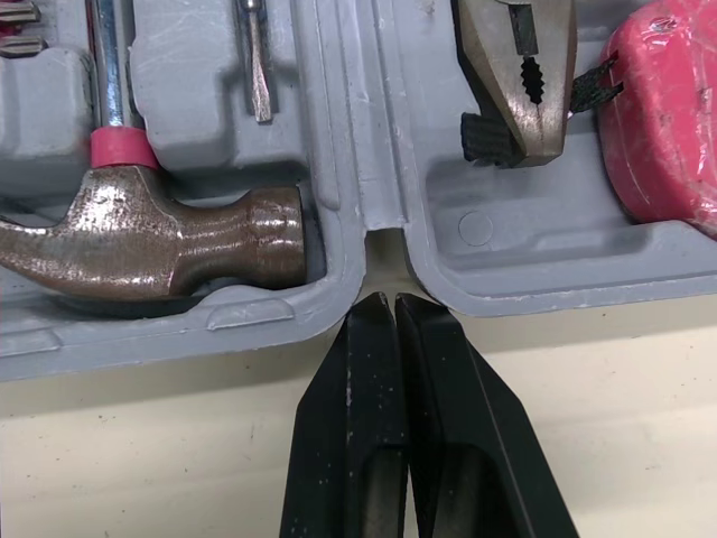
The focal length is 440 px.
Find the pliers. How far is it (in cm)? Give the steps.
Location: (515, 79)
Edge pixels: (468, 84), (573, 84)
Size in pixels = 573 - 468 = 105 px
Real size ≈ 2.2 cm
Distance from the camera = focal length · real size / size in pixels = 440 · 2.2 / 105 = 9.2 cm
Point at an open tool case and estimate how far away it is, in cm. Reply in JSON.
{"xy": [370, 167], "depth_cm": 8.5}
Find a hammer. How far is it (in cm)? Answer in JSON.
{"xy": [169, 240], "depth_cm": 8.3}
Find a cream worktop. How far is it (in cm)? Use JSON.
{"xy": [147, 447], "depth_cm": 9.9}
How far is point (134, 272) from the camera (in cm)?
8.2
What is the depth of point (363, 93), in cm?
8.7
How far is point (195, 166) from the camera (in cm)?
9.0
